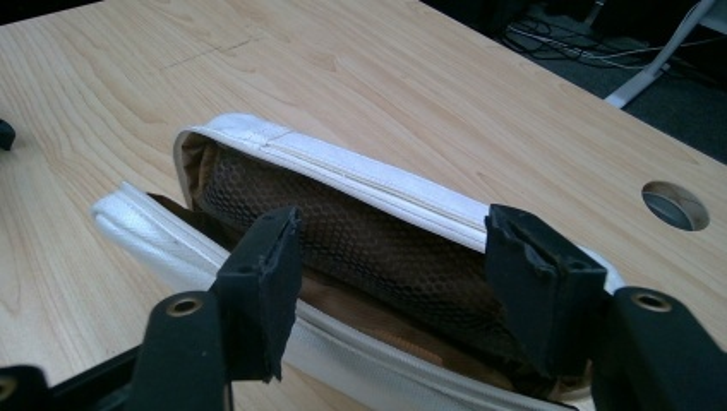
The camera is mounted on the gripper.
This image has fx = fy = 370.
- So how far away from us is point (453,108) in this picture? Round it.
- 35 centimetres
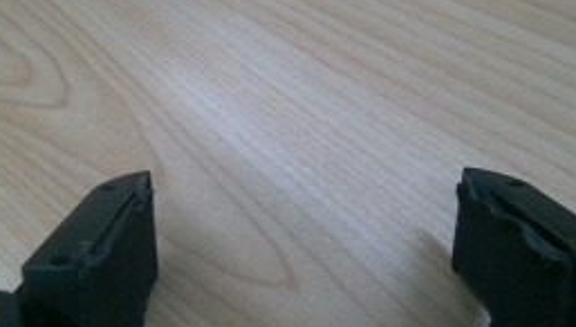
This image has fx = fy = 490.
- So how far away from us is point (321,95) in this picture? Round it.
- 13 centimetres
